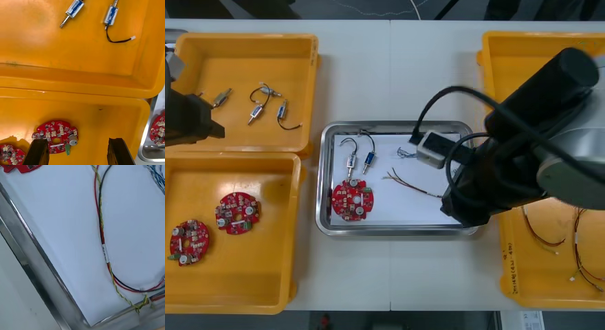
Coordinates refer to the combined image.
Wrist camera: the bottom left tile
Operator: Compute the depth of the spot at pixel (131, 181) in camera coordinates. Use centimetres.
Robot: 22.5 centimetres
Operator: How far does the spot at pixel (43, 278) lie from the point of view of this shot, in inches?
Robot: 9.1 inches
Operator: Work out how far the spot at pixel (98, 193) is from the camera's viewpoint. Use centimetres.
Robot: 23.0 centimetres
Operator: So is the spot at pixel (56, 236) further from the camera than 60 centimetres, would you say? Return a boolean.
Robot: false
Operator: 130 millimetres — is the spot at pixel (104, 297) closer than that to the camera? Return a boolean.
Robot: false
